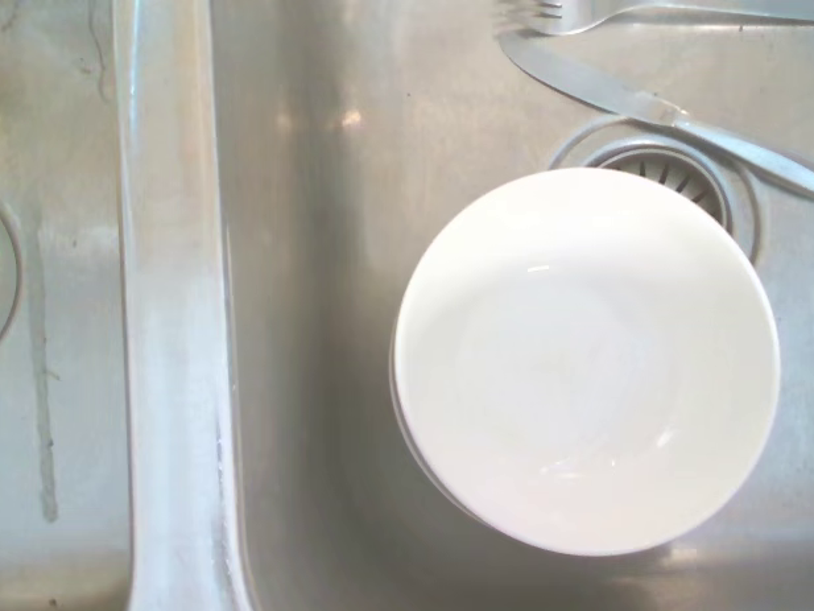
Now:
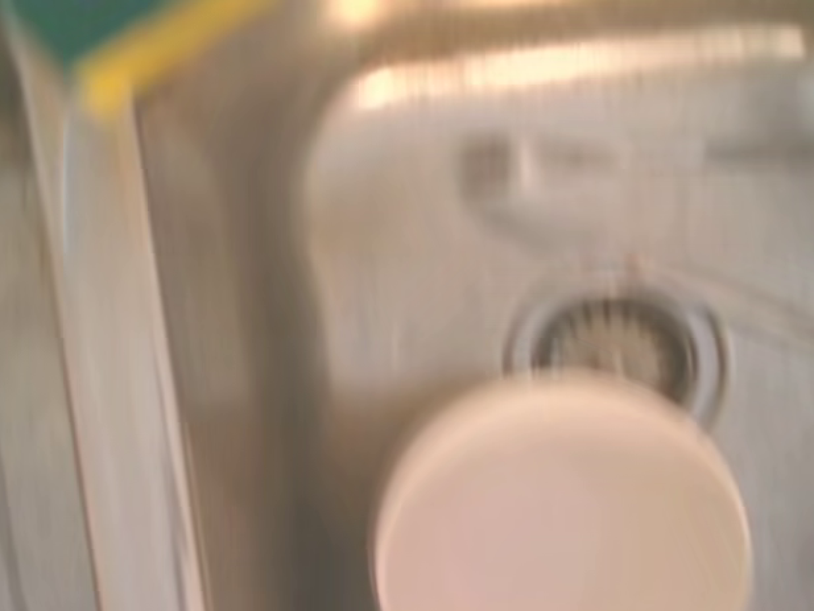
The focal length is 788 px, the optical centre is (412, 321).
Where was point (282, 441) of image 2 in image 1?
[318, 311]
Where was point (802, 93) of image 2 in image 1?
out of view
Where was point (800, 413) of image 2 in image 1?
out of view
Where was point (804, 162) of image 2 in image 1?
out of view
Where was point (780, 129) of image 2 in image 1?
out of view
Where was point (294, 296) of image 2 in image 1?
[339, 170]
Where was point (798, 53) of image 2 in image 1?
out of view
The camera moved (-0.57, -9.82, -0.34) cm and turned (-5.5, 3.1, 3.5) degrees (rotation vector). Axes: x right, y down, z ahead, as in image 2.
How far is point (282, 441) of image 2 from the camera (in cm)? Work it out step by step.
In image 1: (318, 311)
Lens distortion: small
With the camera's turn undone = (318, 311) rotated by (5.5, -3.1, -3.5) degrees = (271, 242)
Disparity in y = 242 - 441 = -199 px
Pixels from centre = 242 - 321 = -79 px
Depth = (focal length * move down - pixels from centre * move ahead) / disparity = (788 * (-9.82) - (-79) * (-0.34)) / (-199) = (-7738.16 - 26.86) / (-199) = -7765.02 / (-199) = 39.0 cm
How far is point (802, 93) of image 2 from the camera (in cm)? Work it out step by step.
In image 1: out of view, so can't triangulate
Depth ~ 40.0 cm
